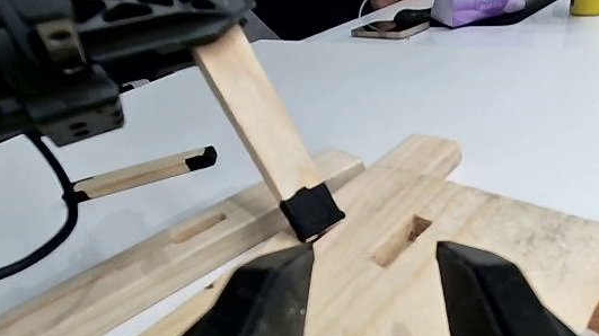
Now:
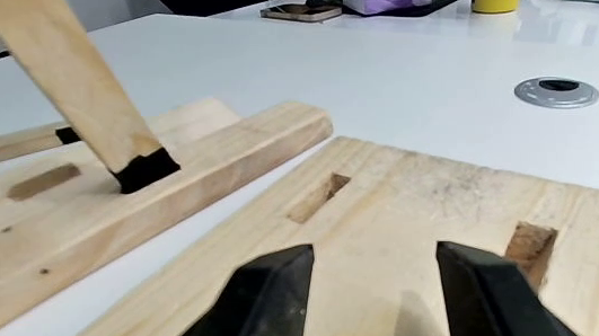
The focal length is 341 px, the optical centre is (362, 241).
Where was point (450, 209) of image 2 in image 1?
[533, 263]
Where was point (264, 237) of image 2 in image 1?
[351, 280]
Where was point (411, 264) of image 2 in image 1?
hidden
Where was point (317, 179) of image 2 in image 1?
[400, 221]
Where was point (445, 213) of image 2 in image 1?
[526, 268]
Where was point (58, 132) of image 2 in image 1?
[187, 161]
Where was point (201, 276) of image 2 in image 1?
hidden
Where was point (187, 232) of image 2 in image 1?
hidden
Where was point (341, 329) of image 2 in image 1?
out of view
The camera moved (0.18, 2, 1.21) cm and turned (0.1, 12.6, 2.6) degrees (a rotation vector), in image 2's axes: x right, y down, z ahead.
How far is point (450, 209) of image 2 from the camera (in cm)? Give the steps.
Match in image 1: (533, 263)
Lens distortion: small
Corrected for the turn = (533, 263) rotated by (-0.1, -12.6, -2.6) degrees = (448, 256)
Shift in y = 256 - 209 = 47 px
Pixels from centre = 256 - 241 = 15 px
Depth = (focal length × move down - pixels from centre × move ahead) / shift = (341 × 2 - 15 × 1.21) / 47 = (682 - 18.15) / 47 = 663.85 / 47 = 14.1 cm
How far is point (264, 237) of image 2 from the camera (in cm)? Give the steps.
Match in image 1: (351, 280)
Lens distortion: small
Corrected for the turn = (351, 280) rotated by (-0.1, -12.6, -2.6) degrees = (276, 284)
Shift in y = 284 - 237 = 47 px
Pixels from centre = 284 - 241 = 43 px
Depth = (focal length × move down - pixels from centre × move ahead) / shift = (341 × 2 - 43 × 1.21) / 47 = (682 - 52.03) / 47 = 629.97 / 47 = 13.4 cm
